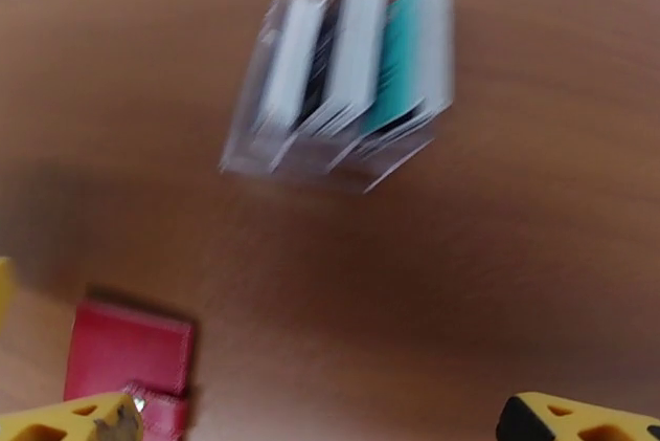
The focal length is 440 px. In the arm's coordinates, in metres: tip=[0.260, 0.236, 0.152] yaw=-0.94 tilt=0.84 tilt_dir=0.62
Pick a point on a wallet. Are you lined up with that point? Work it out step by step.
Wallet: pixel (130, 346)
Spot straight below the gripper: (341, 376)
Error right in the image ≈ -0.122 m
Error up in the image ≈ 0.011 m
Image right, in the arm's axes = (cos(yaw), sin(yaw)) = (cos(-0.94), sin(-0.94)) = (0.590, -0.808)
Image up, in the arm's axes = (-sin(yaw), cos(yaw)) = (0.808, 0.590)
Move = error right × image right + error up × image up = -0.122 × (0.590, -0.808) + 0.011 × (0.808, 0.590) = (-0.063, 0.105) m
Target = tip + move = (0.260, 0.236) + (-0.063, 0.105) = (0.197, 0.341) m
Length of the move = √((-0.063)² + 0.105²) = 0.122 m
Lined up (within 0.02 m)? 0.122 ≥ 0.02, so no
